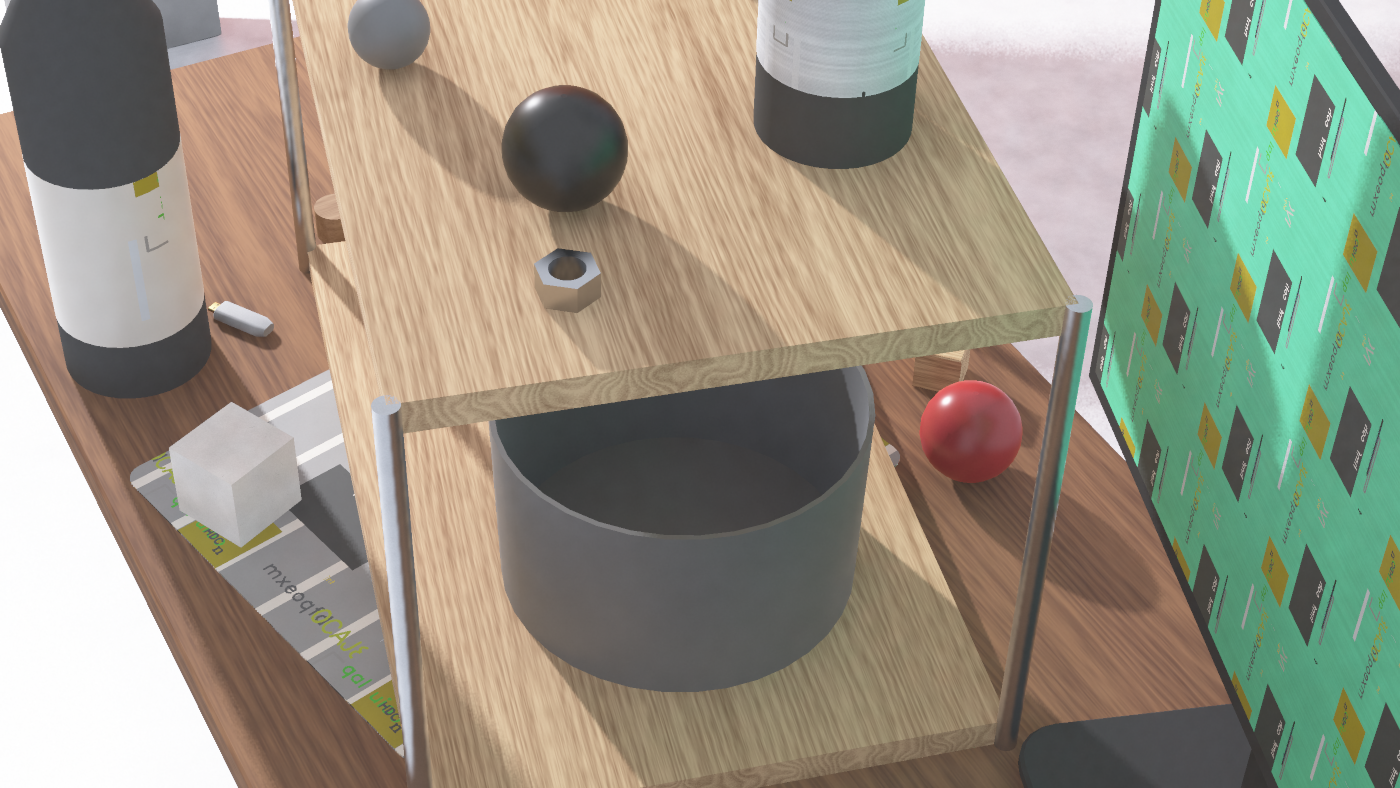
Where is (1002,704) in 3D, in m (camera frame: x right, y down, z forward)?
(0.154, 0.158, 1.190)

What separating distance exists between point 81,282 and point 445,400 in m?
0.46

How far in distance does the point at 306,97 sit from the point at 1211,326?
0.77 meters

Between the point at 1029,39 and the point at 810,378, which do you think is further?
the point at 1029,39

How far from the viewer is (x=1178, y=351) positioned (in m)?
1.14

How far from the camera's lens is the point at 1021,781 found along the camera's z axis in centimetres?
119.5

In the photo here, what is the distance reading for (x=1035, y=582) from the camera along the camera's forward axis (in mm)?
1127

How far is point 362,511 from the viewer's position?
4.286 feet

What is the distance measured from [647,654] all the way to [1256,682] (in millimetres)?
306

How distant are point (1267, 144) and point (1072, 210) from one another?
1.64 m

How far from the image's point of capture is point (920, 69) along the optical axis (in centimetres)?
115.3

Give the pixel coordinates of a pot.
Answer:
(686,486)

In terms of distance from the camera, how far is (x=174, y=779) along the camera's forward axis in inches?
78.68

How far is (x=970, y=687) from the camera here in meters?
1.22

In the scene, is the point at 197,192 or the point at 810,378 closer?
the point at 810,378

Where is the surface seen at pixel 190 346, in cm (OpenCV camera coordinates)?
(-30.5, -2.8, 139.9)

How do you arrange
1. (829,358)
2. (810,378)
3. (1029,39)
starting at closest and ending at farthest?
(829,358) → (810,378) → (1029,39)

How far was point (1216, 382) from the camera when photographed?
1.09m
